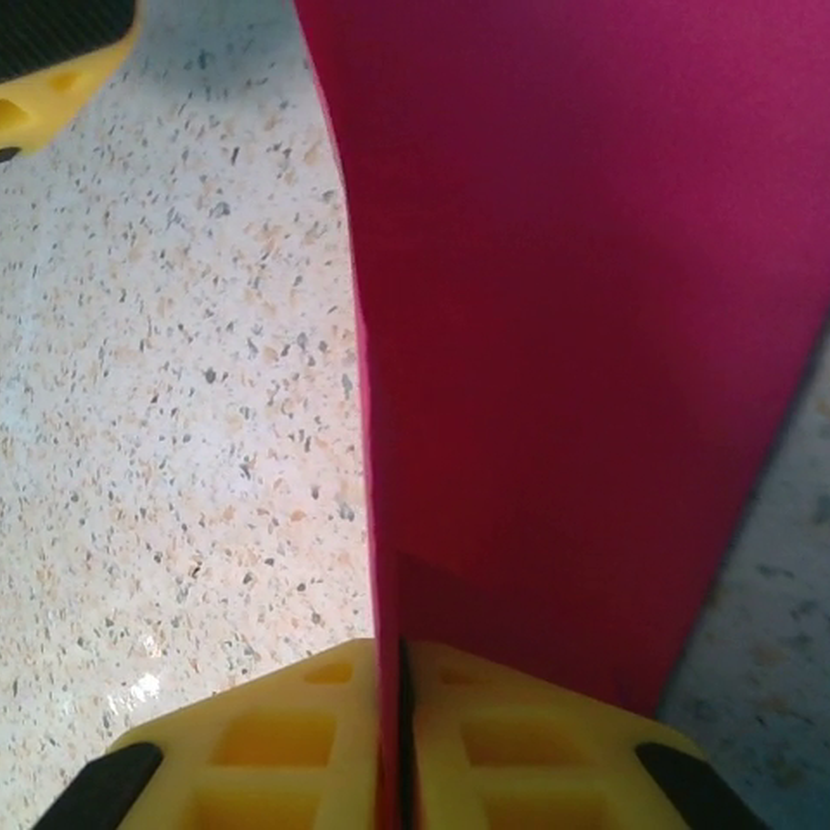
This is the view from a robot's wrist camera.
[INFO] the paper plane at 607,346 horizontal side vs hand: right
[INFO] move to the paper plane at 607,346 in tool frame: right by 1.1 inches, then up by 1.7 inches, then forward by 0.6 inches
